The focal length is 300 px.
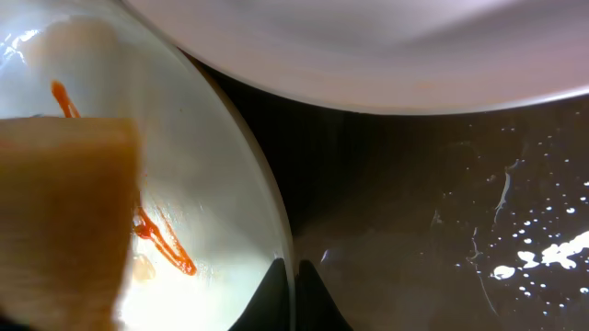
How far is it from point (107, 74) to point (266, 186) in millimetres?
74

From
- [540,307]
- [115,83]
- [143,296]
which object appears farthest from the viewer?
[143,296]

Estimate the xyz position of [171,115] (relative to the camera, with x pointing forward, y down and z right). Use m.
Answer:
(0.107, -0.018, -0.043)

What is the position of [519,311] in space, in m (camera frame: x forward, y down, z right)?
(0.093, 0.046, 0.072)

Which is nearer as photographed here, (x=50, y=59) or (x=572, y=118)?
(x=572, y=118)

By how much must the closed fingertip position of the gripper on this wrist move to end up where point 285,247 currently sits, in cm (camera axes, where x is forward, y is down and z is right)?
(0.3, -0.7, -0.2)

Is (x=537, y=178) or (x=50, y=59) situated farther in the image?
(x=50, y=59)

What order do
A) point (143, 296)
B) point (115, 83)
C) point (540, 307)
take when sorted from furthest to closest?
point (143, 296) → point (115, 83) → point (540, 307)

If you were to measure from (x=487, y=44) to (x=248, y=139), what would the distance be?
7.1cm

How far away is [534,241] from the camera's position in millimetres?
84

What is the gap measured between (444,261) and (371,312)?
0.120 ft

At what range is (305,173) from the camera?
0.338 feet

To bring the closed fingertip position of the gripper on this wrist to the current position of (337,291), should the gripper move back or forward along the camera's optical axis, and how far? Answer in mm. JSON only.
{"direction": "forward", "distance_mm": 22}

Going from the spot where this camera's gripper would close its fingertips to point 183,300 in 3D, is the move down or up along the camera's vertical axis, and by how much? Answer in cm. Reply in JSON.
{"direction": "down", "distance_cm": 2.4}

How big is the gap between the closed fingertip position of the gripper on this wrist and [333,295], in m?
0.034

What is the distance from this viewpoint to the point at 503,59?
0.221ft

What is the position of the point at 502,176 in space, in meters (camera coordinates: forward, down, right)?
(0.081, 0.003, 0.058)

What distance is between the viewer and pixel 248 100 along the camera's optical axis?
101 mm

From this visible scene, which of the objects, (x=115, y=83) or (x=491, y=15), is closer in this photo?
(x=491, y=15)

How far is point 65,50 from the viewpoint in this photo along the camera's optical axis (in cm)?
11.4

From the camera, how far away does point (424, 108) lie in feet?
0.221

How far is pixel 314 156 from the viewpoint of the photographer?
0.327 feet

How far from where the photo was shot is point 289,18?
0.276ft

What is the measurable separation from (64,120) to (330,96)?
120 millimetres

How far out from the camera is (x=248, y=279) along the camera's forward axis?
11.3 cm

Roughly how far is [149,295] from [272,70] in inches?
4.68

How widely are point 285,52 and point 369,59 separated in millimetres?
22
